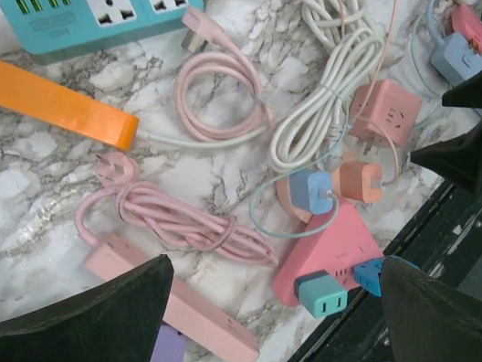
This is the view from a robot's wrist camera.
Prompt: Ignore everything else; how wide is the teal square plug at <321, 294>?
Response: About 4.7 centimeters

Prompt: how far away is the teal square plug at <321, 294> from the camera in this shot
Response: About 36.2 centimeters

